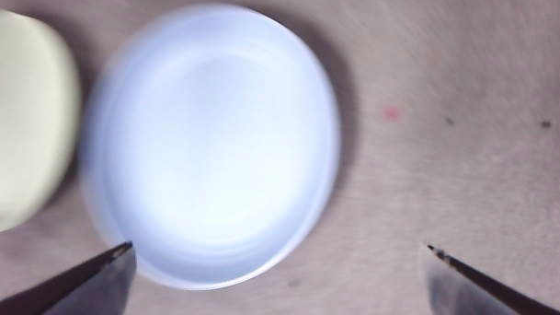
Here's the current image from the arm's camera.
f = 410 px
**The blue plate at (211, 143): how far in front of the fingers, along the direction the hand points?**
20.5 centimeters ahead.

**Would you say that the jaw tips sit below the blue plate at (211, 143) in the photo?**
Yes.

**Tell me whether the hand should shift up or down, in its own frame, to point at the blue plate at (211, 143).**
Shift down.

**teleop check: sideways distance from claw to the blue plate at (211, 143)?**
Something like 6.0 centimeters to the left.

